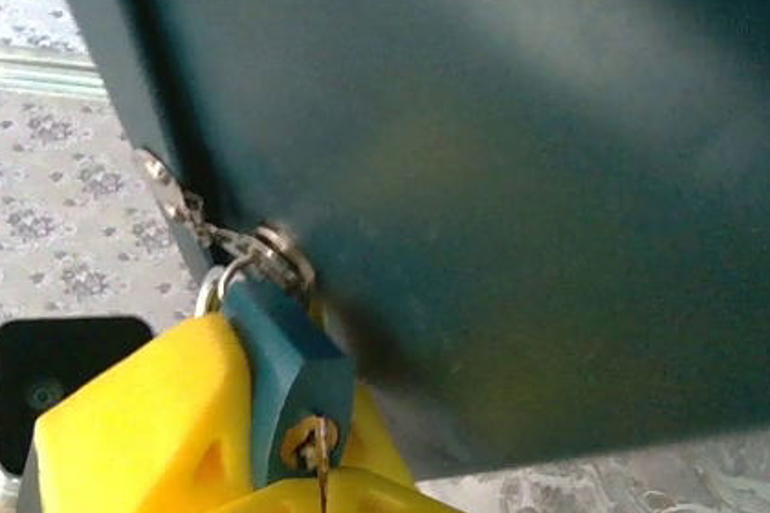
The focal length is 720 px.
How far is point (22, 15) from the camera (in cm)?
74.8
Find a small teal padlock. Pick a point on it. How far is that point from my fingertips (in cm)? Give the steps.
Where the fingertips would meet: pixel (322, 509), depth ≈ 9.3 cm
Small teal padlock: pixel (301, 376), depth ≈ 8.5 cm
Ahead = object depth - fingertip depth = 8.5 - 9.3 = -0.8 cm
Right of the fingertips ≈ -0.3 cm
Down from the fingertips ≈ -1.9 cm
Distance = sqrt(ahead^2 + right^2 + down^2) = sqrt((-0.8)^2 + (-0.3)^2 + (-1.9)^2) = 2.1 cm
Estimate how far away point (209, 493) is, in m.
0.09
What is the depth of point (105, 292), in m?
0.75
